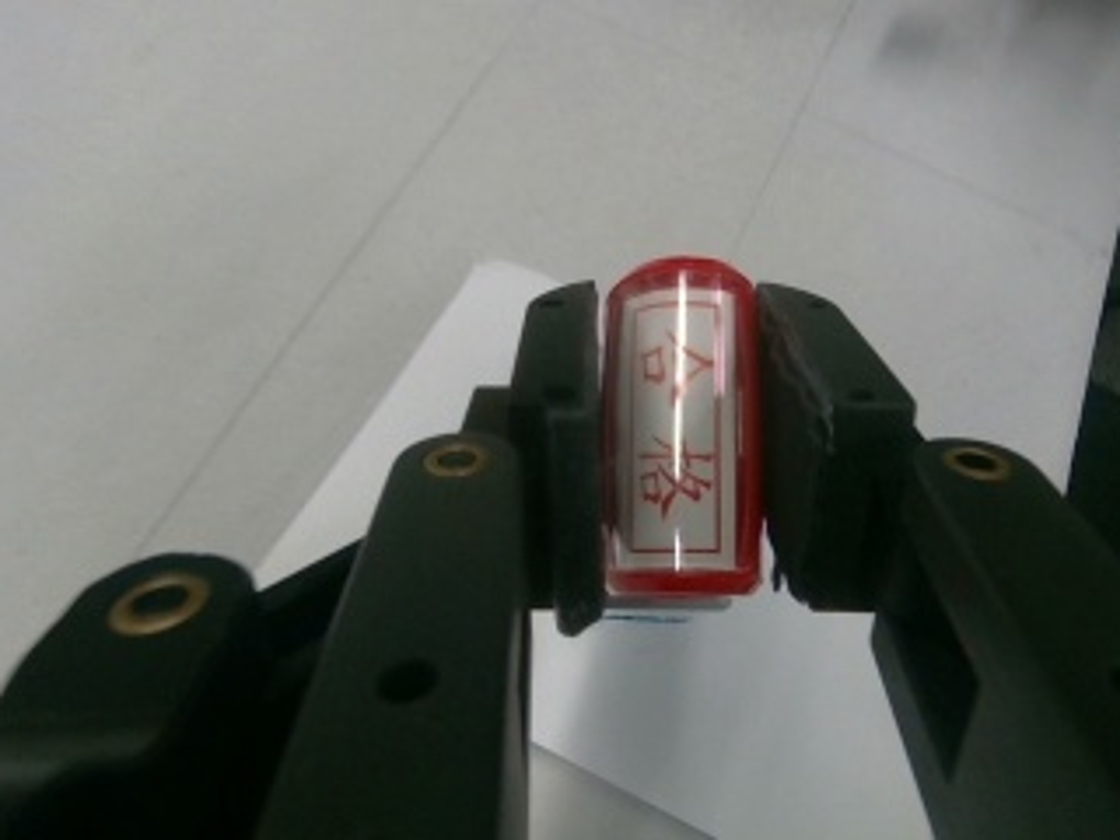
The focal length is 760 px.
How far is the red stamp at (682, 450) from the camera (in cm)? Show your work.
True span ≈ 4.7 cm
Opposite edges: (682, 257), (682, 596)
Apparent span = 596 - 257 = 339 px
Depth = focal length · true span / apparent span = 760 · 4.7 / 339 = 10.5 cm
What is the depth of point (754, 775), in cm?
16.6
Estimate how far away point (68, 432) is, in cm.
17.7
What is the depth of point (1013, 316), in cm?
22.3
